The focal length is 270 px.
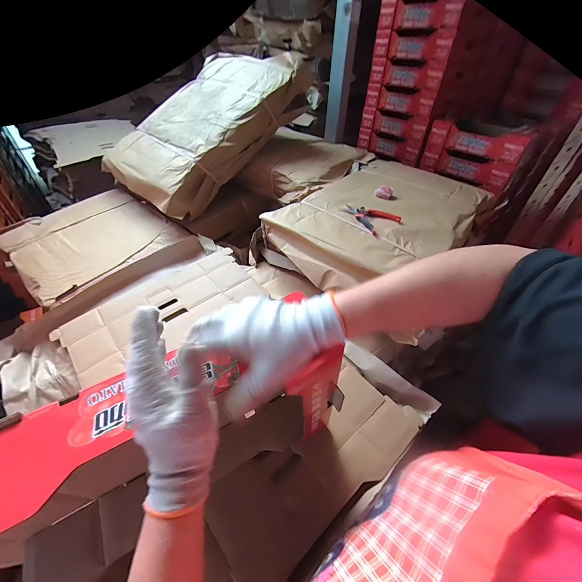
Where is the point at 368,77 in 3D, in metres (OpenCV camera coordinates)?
(0.371, -1.020, 1.310)

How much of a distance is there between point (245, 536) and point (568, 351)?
1.611ft

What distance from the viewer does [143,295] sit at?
77.6 cm

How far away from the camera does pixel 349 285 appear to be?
2.222ft

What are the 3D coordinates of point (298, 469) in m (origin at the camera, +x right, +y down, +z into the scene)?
(0.013, 0.318, 0.482)

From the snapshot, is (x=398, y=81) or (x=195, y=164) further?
(x=398, y=81)

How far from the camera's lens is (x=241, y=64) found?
1.185 m

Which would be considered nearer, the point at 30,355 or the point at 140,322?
the point at 140,322

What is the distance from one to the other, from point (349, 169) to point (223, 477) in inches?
43.67

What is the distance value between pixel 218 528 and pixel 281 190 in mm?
1024

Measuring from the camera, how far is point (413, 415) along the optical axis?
55.9 cm

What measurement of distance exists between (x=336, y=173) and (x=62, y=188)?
1.695 m

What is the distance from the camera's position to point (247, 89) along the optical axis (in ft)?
3.663

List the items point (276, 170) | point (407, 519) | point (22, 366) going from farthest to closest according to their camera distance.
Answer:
point (276, 170), point (22, 366), point (407, 519)

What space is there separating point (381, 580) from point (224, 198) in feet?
3.833

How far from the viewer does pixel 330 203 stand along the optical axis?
87.8 cm

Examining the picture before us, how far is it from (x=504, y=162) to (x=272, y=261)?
98.7 centimetres

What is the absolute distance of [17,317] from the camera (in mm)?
1281

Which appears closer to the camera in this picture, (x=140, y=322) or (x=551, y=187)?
(x=140, y=322)

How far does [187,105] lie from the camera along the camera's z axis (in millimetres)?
1154

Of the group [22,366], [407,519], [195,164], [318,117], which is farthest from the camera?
[318,117]

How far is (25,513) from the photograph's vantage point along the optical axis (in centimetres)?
22.1

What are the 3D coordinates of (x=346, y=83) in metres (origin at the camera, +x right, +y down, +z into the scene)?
(0.232, -0.866, 1.144)
